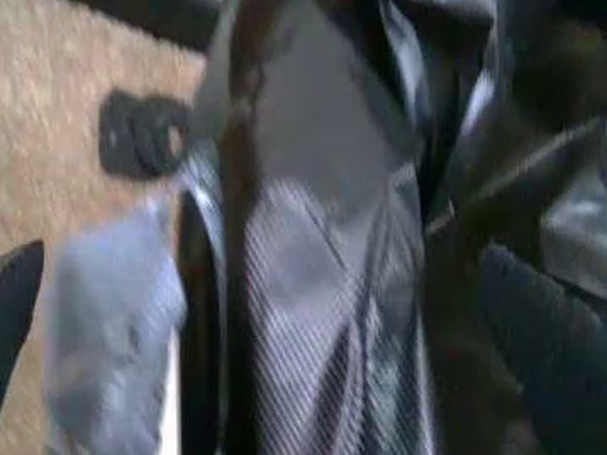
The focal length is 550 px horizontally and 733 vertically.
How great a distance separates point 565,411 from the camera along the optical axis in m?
0.105

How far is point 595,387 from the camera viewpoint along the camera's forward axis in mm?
99

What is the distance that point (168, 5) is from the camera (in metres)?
0.459

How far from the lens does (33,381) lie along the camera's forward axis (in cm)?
33.7

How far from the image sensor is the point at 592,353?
10.0 centimetres

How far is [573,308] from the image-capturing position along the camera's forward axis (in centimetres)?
10.5

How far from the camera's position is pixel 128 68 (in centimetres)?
45.3

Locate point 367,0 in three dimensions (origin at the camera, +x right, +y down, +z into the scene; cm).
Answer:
(1.7, -4.6, 15.4)

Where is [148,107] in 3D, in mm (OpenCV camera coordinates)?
(-131, -76, 453)

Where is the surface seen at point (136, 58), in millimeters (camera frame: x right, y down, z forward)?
(-144, -110, 461)

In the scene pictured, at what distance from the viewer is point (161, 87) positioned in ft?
1.531

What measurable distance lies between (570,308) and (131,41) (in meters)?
0.428

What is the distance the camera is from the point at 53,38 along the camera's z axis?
42.3 cm

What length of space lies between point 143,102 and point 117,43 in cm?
4.6
